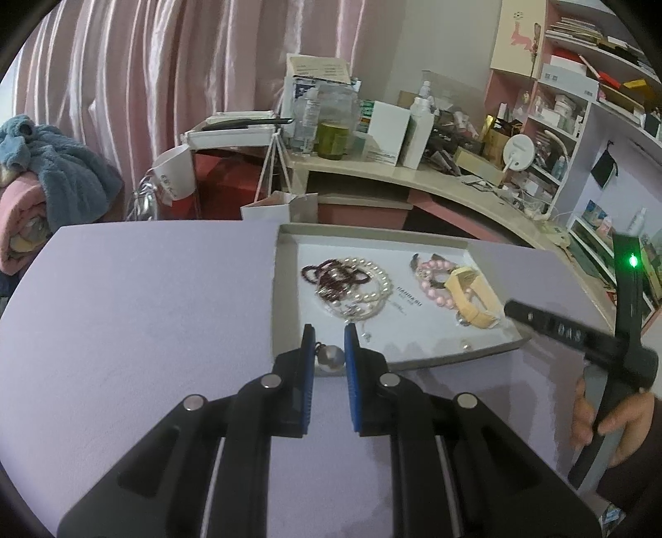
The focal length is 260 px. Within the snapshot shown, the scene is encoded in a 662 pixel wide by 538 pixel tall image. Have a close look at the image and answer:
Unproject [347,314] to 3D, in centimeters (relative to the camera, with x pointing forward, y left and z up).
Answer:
(25.4, -1.7, -4.4)

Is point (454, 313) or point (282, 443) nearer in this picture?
point (282, 443)

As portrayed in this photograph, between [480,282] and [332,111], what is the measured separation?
57.4 cm

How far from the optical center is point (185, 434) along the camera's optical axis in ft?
0.157

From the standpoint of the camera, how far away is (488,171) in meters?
0.815

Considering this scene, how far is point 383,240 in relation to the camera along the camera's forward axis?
34.6cm

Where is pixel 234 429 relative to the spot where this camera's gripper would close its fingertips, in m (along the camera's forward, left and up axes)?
(-0.079, 0.024, -0.005)

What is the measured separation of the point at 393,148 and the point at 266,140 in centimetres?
38.5

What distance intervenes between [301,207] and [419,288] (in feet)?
1.335

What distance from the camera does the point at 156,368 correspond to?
17.1cm

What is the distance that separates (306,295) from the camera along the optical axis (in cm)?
26.6

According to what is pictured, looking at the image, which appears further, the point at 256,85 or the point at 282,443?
the point at 256,85

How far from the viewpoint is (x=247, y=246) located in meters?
0.311

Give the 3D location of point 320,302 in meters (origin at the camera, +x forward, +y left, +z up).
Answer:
(0.261, 0.010, -0.033)

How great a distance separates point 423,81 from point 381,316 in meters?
1.062

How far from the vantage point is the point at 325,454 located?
0.152 meters

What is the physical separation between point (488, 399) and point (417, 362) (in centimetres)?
9.7

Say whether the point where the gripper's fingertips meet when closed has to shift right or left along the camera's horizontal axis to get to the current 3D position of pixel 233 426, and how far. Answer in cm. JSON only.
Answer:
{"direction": "left", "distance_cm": 2.4}

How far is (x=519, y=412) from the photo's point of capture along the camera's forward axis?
18.4 centimetres

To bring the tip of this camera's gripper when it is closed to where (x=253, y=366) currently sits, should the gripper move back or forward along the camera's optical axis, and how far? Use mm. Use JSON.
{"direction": "forward", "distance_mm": 66}

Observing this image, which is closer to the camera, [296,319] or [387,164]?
[296,319]

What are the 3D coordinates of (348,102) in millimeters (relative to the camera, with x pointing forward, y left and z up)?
(595, -53, 469)

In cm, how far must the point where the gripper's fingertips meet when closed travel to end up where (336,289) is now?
14.3

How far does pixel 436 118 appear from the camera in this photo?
2.612ft

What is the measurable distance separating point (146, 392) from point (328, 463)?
0.515 feet

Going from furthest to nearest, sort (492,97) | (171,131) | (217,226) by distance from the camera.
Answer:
(492,97), (171,131), (217,226)

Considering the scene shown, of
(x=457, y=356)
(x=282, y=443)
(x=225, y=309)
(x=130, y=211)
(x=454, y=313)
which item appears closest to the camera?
(x=282, y=443)
